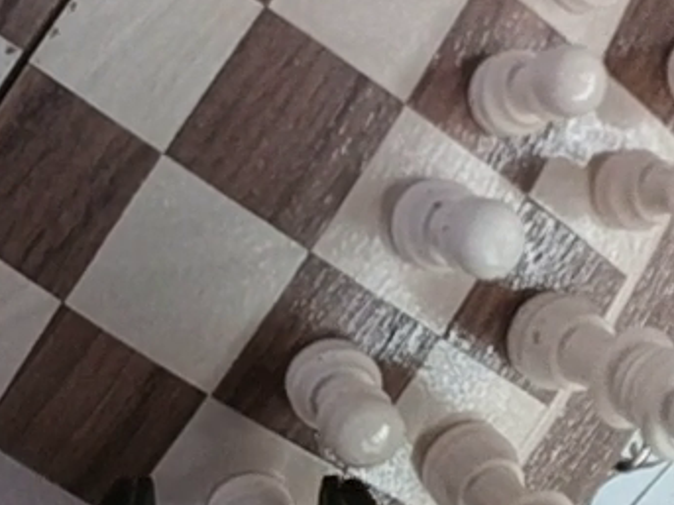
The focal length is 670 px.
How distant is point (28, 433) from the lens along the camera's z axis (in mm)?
107

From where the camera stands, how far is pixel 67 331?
10.7cm

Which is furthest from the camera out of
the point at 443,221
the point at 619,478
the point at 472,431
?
the point at 619,478

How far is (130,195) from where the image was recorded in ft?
0.349

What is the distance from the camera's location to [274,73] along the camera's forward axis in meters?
0.109

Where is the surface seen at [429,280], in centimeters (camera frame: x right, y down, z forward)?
(1.7, 0.5, 12.0)

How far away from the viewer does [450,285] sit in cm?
12.1

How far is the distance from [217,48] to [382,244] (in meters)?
0.044

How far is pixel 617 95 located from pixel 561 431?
2.69 inches

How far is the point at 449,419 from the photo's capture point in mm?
125

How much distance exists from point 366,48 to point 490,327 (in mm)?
56

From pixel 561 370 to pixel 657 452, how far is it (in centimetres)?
2.8

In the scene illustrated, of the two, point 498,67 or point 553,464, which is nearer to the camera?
point 498,67

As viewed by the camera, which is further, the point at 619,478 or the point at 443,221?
the point at 619,478

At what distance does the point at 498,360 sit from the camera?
0.126 metres

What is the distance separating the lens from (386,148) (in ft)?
0.378

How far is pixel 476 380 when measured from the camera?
125 millimetres

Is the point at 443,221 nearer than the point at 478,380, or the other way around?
the point at 443,221

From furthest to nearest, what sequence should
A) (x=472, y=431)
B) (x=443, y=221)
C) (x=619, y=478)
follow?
(x=619, y=478)
(x=472, y=431)
(x=443, y=221)

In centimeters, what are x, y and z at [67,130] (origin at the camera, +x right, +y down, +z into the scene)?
(-4.4, -2.0, 10.2)

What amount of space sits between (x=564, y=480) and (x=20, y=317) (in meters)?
0.113

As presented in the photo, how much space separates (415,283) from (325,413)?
0.032 m

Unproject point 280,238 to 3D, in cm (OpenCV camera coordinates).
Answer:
(-1.0, -0.2, 11.3)
